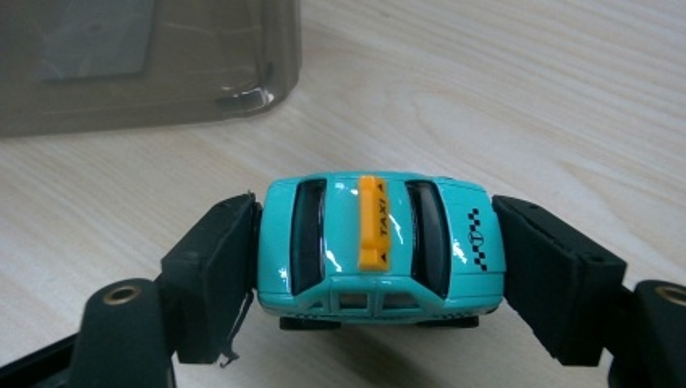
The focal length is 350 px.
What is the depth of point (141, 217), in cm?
13.7
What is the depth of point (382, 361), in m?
0.116
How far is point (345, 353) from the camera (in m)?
0.117
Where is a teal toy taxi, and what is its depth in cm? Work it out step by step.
Location: (381, 243)
Edges: (260, 251), (503, 247)
Size in pixels = sqrt((503 - 260)^2 + (251 - 247)^2) = 243 px
True size ≈ 5.7 cm
Depth = focal length * true size / size in pixels = 350 * 5.7 / 243 = 8.2 cm
